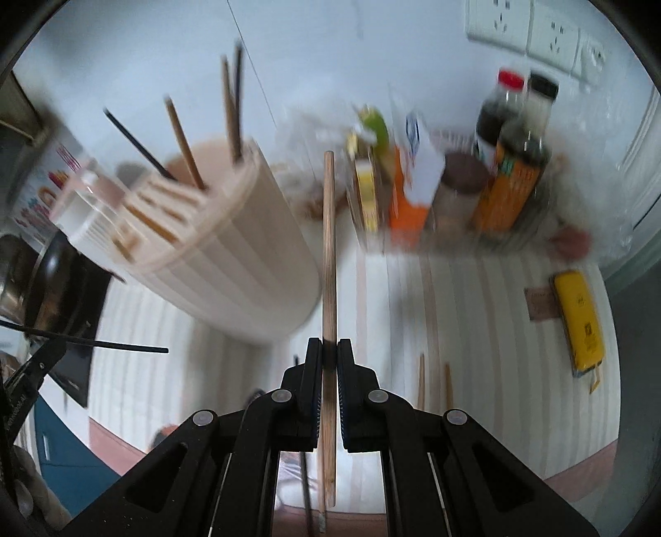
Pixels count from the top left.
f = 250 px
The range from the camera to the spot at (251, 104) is 0.273 m.
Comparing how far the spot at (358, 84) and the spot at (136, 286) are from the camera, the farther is the spot at (136, 286).
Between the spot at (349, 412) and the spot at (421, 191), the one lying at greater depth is the spot at (421, 191).
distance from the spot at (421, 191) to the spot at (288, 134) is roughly 0.206 m
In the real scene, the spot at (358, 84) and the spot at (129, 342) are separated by 0.534 m, point to point.
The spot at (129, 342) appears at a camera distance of 0.338 m.
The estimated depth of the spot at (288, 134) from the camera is 0.307 m.
